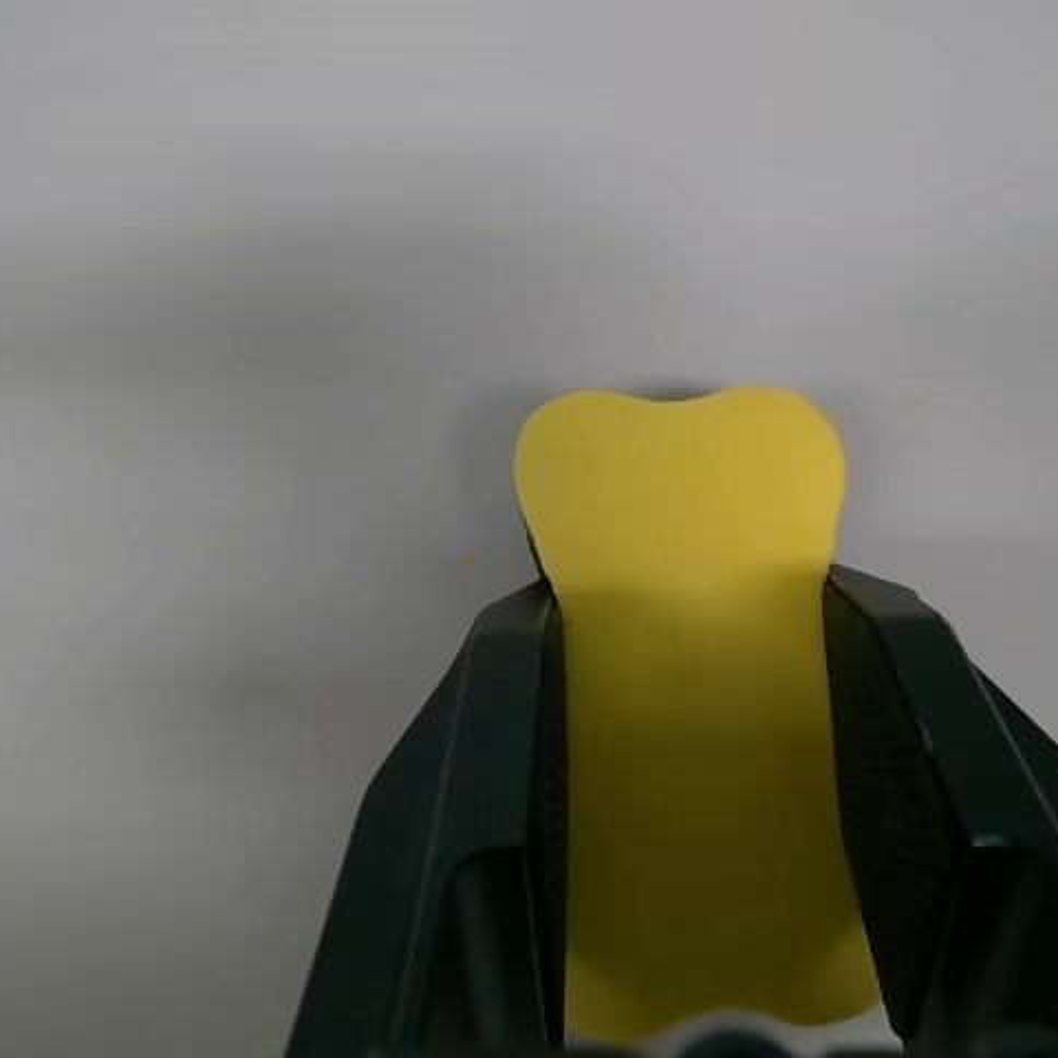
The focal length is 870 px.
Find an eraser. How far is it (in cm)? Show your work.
Location: (684, 662)
Opposite edges: (674, 403), (729, 1011)
Size in the image = √((729 - 674)² + (1011 - 403)²) = 610 px
Physical size ≈ 6.2 cm
Distance = focal length × physical size / size in the image = 870 × 6.2 / 610 = 8.8 cm
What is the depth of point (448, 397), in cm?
11.4
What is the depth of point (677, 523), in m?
0.092
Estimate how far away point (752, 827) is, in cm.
8.4
